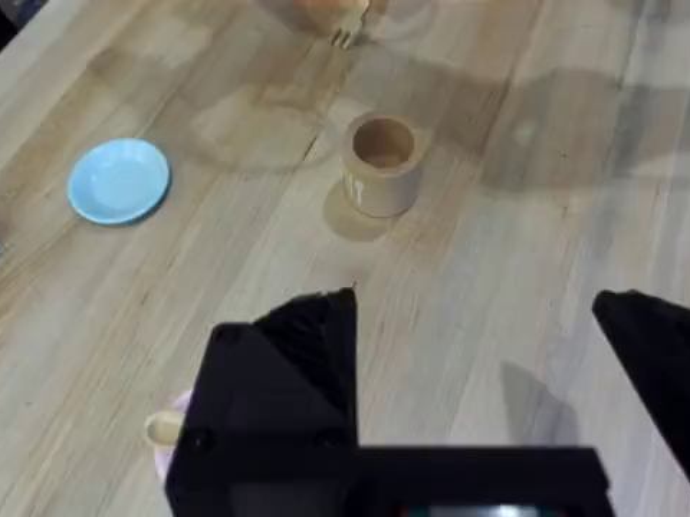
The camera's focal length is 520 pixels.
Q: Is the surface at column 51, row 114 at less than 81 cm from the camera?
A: Yes
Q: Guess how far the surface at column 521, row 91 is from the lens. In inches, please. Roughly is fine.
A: The depth is 18 in.
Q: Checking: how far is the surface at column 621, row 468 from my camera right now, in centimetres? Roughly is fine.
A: 32 cm, roughly.
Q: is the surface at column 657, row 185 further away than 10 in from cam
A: Yes
